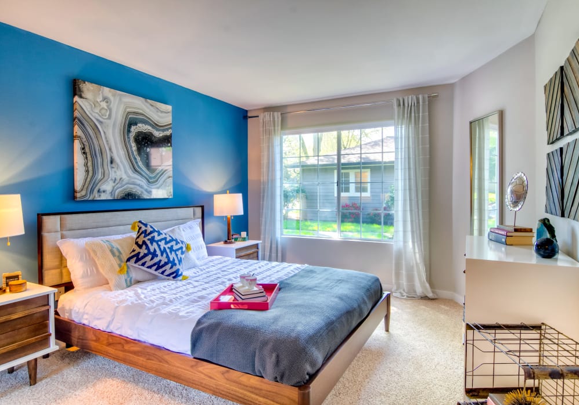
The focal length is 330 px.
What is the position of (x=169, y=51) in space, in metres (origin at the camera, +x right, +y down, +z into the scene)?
(-1.10, -1.39, 3.02)

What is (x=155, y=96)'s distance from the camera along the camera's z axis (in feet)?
12.2

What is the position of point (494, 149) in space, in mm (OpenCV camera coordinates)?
(2074, -537, 3313)

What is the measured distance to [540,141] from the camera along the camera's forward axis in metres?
2.49

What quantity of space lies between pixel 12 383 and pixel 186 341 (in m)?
1.40

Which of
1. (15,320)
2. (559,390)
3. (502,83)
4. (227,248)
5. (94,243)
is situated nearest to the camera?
(559,390)

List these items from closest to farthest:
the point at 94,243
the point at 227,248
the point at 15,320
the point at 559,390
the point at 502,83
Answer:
the point at 559,390, the point at 15,320, the point at 94,243, the point at 502,83, the point at 227,248

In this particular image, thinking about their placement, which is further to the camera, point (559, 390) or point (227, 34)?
point (227, 34)

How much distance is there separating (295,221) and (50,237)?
10.2 ft

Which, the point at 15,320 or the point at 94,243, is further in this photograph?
the point at 94,243

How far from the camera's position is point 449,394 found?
215 centimetres

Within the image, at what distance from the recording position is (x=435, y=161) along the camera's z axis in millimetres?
4131

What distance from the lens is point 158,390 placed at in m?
2.21

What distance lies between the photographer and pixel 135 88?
347 centimetres

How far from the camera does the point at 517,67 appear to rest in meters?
2.97

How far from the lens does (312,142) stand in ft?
16.0

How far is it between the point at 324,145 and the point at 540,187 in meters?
2.77

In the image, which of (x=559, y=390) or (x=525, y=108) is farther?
(x=525, y=108)

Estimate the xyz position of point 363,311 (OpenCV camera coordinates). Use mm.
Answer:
(559, 830, 2482)

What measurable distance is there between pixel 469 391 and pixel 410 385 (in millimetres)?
588

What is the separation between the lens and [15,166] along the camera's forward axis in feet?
8.43

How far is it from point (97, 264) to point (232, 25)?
2.20m

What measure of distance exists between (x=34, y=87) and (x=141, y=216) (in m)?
1.42
